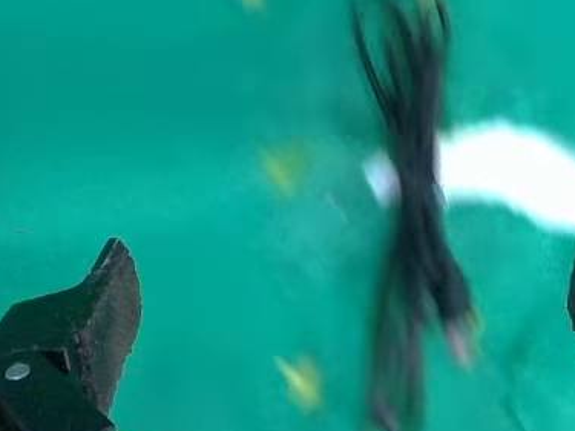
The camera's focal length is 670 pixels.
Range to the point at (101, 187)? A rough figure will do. It's roughly 22 cm from the lens.
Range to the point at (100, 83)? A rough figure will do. It's roughly 22 cm from the lens.
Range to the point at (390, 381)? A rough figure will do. It's roughly 24 cm from the lens.
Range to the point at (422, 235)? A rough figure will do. It's roughly 24 cm from the lens.
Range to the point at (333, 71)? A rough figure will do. It's roughly 24 cm from the lens.
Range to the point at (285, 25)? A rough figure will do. It's roughly 23 cm from the lens.
